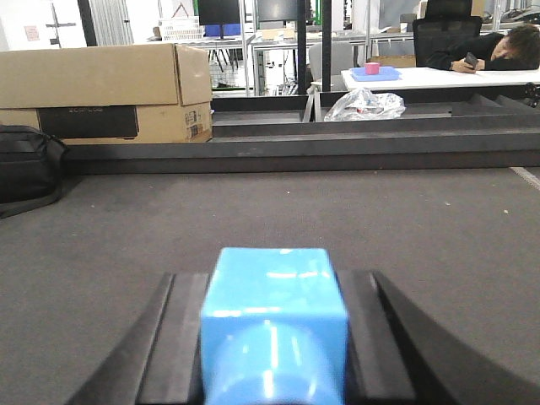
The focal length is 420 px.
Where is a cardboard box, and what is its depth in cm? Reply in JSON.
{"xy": [130, 93], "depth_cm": 93.3}
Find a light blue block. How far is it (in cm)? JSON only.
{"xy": [274, 318], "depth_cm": 8.2}
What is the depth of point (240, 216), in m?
0.764
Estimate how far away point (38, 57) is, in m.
0.925
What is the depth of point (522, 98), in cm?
168.6
